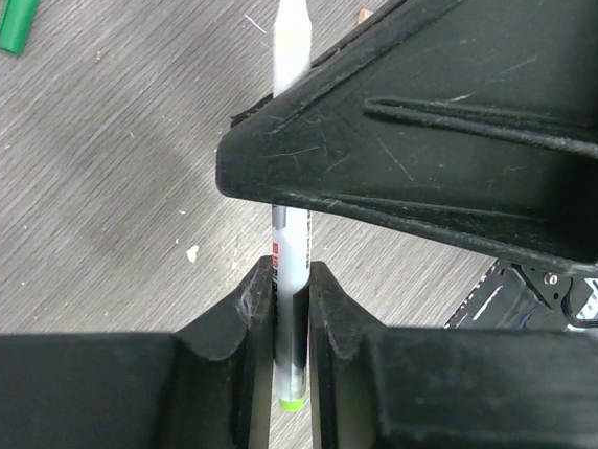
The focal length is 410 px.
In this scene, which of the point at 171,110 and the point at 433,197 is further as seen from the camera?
the point at 171,110

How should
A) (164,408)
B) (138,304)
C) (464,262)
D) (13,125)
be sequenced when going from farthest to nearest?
(464,262), (138,304), (13,125), (164,408)

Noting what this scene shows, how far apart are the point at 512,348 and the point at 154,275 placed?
249mm

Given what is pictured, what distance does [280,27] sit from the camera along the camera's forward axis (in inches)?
3.26

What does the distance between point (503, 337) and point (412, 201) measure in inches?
2.23

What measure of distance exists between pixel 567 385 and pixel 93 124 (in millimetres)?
258

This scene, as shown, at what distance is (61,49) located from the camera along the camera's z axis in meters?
0.23

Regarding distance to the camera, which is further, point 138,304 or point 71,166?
point 138,304

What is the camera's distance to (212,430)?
0.185 ft

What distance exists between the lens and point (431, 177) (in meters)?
0.09

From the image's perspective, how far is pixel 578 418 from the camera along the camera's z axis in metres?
0.03

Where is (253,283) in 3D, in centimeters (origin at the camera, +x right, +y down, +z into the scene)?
(-1.3, 1.6, 11.5)

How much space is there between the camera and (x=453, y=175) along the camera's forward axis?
86 mm

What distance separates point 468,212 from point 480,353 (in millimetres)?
61

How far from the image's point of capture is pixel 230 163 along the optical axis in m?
0.09

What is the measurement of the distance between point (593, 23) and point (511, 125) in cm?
2.1

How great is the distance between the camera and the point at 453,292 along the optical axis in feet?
1.10

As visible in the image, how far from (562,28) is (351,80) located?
0.123ft

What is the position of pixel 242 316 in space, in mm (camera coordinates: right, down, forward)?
(-13, 20, 91)

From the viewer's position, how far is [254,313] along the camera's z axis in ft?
0.31

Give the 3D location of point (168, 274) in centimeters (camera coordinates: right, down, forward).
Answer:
(-8.3, 3.2, 26.0)

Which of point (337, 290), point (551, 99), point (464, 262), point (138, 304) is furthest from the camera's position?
point (464, 262)

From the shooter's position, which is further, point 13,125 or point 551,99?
point 13,125
